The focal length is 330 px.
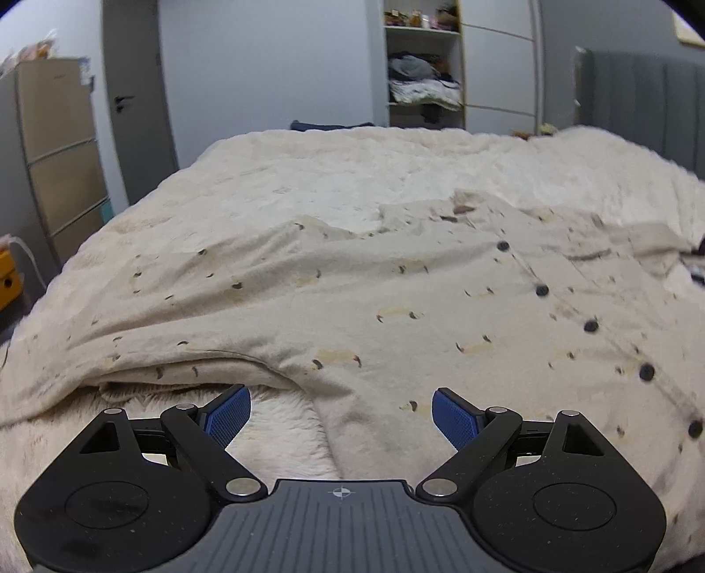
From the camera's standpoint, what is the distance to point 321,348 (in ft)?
0.73

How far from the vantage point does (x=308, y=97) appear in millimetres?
2110

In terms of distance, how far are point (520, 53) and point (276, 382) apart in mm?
2590

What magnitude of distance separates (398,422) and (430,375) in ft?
0.18

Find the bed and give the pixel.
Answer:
(353,159)

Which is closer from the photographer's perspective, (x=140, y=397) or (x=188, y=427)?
(x=188, y=427)

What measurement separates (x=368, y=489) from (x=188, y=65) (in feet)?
10.08

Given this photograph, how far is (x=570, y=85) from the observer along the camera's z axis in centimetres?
127.8

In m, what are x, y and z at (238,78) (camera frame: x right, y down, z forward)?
(-0.811, -1.821, 2.039)

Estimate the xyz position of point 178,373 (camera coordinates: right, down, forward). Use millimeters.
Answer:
(-117, 44, 214)

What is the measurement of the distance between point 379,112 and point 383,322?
2262 mm

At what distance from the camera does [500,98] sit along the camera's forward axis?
175.5 centimetres

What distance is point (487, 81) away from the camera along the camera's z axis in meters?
1.70

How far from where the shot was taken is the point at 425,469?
170 millimetres

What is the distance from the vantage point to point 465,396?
0.22 metres

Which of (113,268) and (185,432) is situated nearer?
(185,432)

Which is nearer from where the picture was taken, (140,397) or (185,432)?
(185,432)

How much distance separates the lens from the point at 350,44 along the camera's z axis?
1845 mm
